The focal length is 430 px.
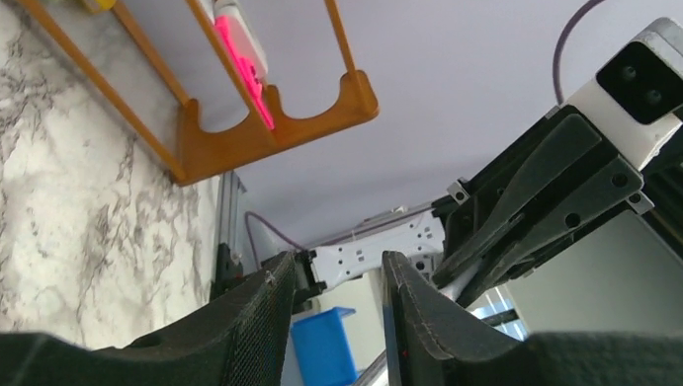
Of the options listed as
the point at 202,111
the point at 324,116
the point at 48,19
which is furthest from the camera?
the point at 202,111

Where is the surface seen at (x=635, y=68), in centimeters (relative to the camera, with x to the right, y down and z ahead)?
(15.7, -6.7, 22.3)

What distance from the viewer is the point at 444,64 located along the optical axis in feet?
2.65

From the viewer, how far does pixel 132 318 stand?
42.5cm

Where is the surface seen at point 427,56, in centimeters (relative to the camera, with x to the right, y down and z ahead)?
(15.9, -25.1, 79.1)

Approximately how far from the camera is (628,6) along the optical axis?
33.10 inches

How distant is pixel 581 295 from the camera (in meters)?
2.87

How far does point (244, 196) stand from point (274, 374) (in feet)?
2.70

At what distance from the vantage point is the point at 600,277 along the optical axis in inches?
114.99

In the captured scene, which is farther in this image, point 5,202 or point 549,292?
point 549,292

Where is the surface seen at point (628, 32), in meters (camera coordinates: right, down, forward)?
(0.604, -0.340, 0.880)

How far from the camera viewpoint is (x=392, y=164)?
945mm

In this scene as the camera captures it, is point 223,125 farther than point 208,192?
Yes

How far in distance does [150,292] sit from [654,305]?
3.28 m

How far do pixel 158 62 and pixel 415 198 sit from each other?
0.62 meters

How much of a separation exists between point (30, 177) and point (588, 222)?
422 millimetres

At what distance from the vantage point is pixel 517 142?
10.55 inches

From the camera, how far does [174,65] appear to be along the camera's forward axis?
2.291ft

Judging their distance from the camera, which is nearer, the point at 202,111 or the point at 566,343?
the point at 566,343

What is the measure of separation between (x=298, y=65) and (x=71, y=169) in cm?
43.2

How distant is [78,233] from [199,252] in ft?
0.77

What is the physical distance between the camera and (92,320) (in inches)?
14.65

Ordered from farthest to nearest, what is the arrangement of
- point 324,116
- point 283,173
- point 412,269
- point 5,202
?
point 283,173 → point 324,116 → point 5,202 → point 412,269
